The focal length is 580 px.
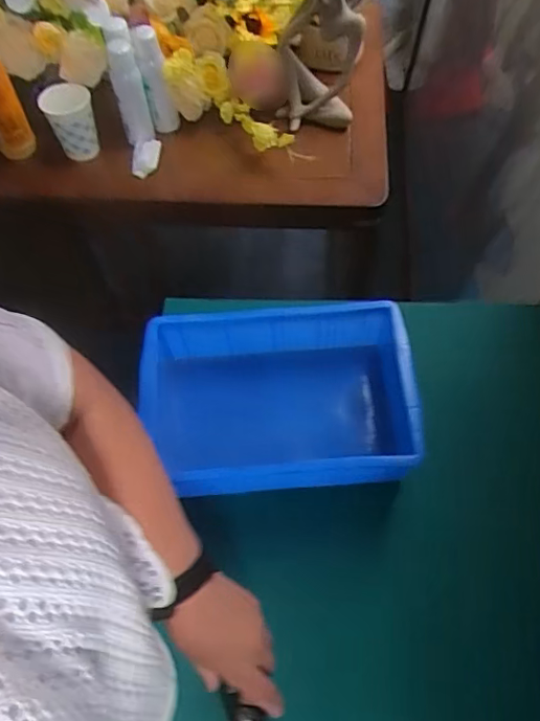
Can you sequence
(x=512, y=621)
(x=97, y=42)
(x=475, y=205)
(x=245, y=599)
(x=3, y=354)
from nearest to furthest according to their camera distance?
(x=3, y=354)
(x=245, y=599)
(x=512, y=621)
(x=97, y=42)
(x=475, y=205)

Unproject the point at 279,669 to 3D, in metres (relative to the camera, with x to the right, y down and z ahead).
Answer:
(0.010, 0.302, 0.554)

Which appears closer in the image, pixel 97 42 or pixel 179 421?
pixel 179 421

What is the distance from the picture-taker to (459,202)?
179.5cm

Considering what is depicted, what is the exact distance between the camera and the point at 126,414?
0.47m

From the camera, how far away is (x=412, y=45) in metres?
2.29

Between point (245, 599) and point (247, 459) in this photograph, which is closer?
point (245, 599)

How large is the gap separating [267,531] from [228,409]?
0.16 m

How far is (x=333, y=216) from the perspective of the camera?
0.92 metres

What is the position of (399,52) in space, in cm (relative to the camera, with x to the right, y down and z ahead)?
(51.5, -121.9, 237.4)

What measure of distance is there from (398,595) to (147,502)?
0.28 m

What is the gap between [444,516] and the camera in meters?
0.61

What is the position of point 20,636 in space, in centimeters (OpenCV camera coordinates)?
(-11.4, 12.6, 26.3)

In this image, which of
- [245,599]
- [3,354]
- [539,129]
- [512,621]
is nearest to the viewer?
[3,354]

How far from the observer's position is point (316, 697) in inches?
21.28

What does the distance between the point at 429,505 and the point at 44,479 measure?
440mm

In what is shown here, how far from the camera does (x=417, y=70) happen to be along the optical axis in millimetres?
2522

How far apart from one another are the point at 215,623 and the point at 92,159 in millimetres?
851

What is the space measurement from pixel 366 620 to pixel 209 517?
7.67 inches

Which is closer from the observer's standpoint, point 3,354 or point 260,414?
point 3,354

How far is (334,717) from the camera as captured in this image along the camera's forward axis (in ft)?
1.74

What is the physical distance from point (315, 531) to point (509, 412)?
0.26m

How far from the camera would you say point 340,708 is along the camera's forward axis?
532 mm
